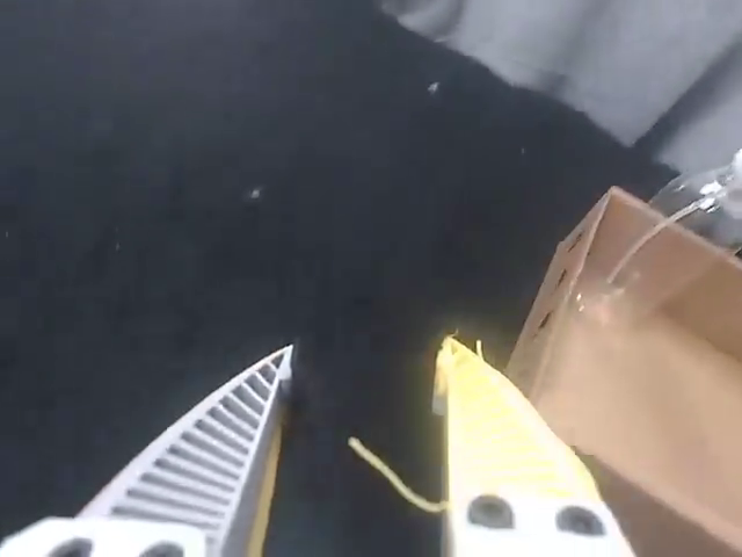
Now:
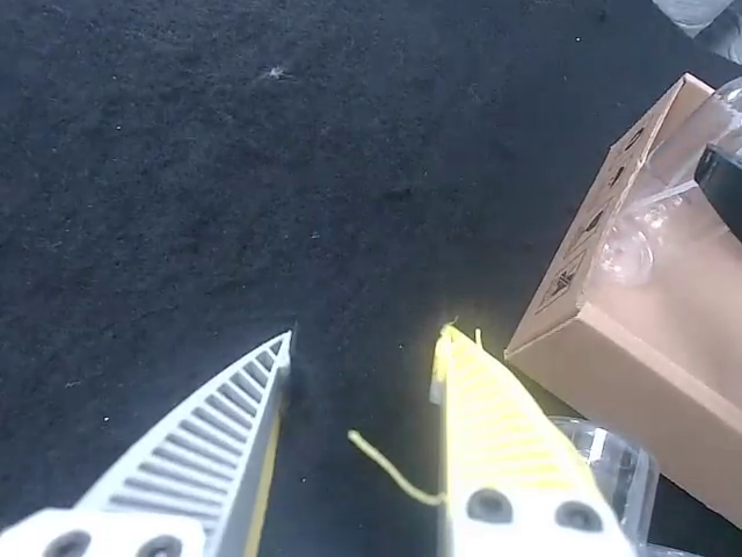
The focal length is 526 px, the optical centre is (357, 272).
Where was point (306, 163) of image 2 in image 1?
[285, 261]
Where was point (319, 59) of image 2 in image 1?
[297, 166]
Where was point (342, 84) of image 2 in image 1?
[318, 187]
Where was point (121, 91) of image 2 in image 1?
[118, 200]
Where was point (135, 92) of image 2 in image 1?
[131, 201]
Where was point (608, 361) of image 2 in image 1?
hidden
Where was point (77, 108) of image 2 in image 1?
[78, 217]
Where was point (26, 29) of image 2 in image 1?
[33, 145]
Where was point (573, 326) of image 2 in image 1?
hidden
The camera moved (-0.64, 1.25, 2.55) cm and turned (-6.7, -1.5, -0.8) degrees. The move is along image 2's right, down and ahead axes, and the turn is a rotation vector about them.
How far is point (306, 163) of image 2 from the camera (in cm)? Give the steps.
Match in image 1: (285, 261)
Lens distortion: small
Corrected for the turn = (285, 261) rotated by (6.7, 1.5, 0.8) degrees = (299, 198)
Parallax in y = 198 − 163 = 35 px
Pixels from centre = 198 − 272 = -74 px
Depth = (focal length × move down − pixels from centre × move ahead) / parallax = (526 × 1.25 − (-74) × 2.55) / 35 = (657.5 − (-188.7)) / 35 = 846.2 / 35 = 24.2 cm
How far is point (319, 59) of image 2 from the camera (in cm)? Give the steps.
Match in image 1: (297, 166)
Lens distortion: small
Corrected for the turn = (297, 166) rotated by (6.7, 1.5, 0.8) degrees = (311, 100)
Parallax in y = 100 − 59 = 41 px
Pixels from centre = 100 − 272 = -172 px
Depth = (focal length × move down − pixels from centre × move ahead) / parallax = (526 × 1.25 − (-172) × 2.55) / 41 = (657.5 − (-438.6)) / 41 = 1096.1 / 41 = 26.7 cm
